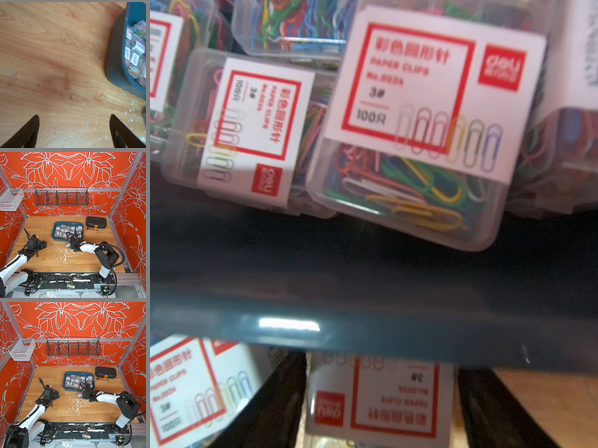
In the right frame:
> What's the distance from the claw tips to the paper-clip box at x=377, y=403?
Something like 0.012 meters.
